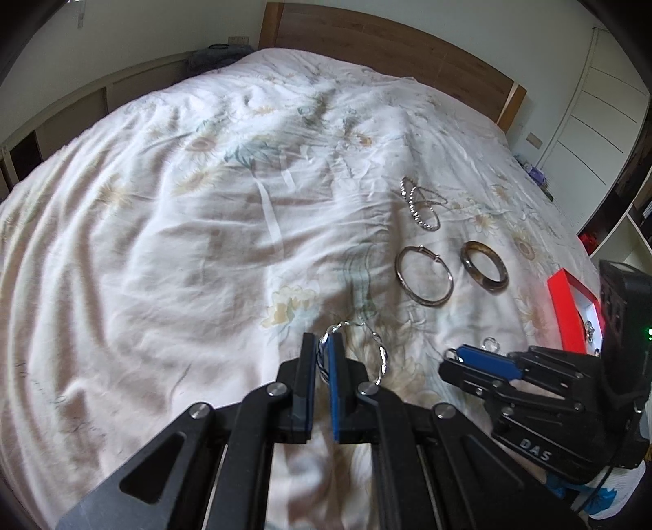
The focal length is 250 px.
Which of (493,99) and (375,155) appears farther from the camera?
(493,99)

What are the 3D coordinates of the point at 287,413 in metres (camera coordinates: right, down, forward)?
(-0.012, 0.045, 0.072)

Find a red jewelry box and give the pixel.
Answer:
(571, 310)

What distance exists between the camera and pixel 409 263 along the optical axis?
9.73 inches

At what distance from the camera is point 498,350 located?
204 millimetres

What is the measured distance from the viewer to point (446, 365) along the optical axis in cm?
15.4

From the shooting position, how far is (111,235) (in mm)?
173

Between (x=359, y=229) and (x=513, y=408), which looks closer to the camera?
(x=513, y=408)

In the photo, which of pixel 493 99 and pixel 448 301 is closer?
pixel 448 301

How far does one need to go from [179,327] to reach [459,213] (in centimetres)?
37.4

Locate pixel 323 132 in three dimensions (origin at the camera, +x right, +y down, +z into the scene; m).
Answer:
(0.000, -0.251, 0.392)

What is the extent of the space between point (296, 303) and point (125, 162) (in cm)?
31.2

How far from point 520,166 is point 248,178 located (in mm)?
1346

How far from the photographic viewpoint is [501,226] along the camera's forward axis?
1.107 feet

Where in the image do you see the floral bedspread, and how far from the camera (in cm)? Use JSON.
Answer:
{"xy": [204, 245], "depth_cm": 18.3}

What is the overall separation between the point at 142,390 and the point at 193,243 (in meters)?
0.12

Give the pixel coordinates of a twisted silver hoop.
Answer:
(377, 351)

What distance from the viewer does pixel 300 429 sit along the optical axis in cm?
6.6

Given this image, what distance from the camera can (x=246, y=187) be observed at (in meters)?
0.23

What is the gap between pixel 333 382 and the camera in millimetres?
83
